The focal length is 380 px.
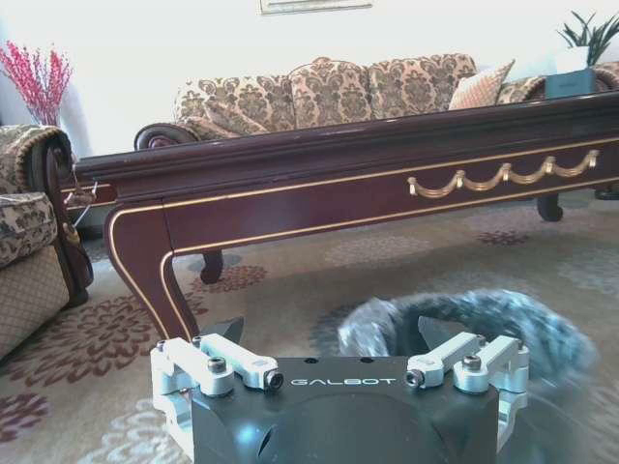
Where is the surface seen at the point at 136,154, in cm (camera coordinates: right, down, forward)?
(-30.9, -14.7, 67.1)

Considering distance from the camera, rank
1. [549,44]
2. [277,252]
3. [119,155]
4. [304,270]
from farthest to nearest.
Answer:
[549,44], [277,252], [304,270], [119,155]

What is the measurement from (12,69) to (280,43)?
165.0 centimetres

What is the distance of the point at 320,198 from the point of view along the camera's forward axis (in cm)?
77.8

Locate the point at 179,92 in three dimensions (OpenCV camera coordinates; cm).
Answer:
(-82.5, -90.5, 236.5)

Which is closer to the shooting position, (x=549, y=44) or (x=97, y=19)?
(x=97, y=19)

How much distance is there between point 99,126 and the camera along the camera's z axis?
2599 mm

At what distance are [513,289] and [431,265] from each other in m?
0.317

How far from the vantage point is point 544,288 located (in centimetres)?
107.9

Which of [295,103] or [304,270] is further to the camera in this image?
[295,103]

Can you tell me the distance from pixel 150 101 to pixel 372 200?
2.366 meters

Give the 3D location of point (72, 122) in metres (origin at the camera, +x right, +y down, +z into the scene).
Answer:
(-1.629, -0.782, 2.566)

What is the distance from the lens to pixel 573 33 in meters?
2.745

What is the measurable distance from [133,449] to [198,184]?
49.7cm

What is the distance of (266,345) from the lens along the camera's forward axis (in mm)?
980

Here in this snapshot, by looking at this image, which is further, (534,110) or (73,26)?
(73,26)

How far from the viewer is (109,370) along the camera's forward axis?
0.951m

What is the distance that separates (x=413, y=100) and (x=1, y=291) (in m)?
2.396

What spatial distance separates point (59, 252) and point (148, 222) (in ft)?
2.707

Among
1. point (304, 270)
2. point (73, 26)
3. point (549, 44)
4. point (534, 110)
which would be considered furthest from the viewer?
point (549, 44)

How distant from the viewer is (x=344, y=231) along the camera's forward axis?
2.012 metres

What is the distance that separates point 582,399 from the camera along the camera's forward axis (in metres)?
0.336

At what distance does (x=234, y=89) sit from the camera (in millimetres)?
2408
